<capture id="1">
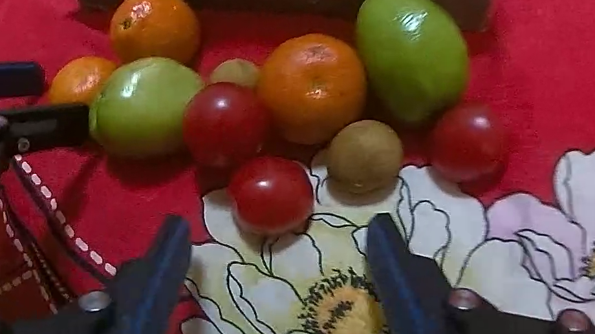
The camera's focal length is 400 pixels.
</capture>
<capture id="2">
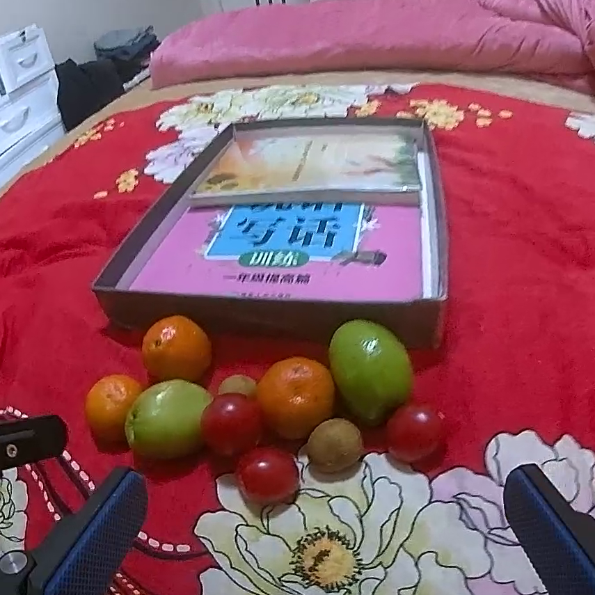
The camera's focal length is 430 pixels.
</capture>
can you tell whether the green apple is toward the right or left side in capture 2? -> left
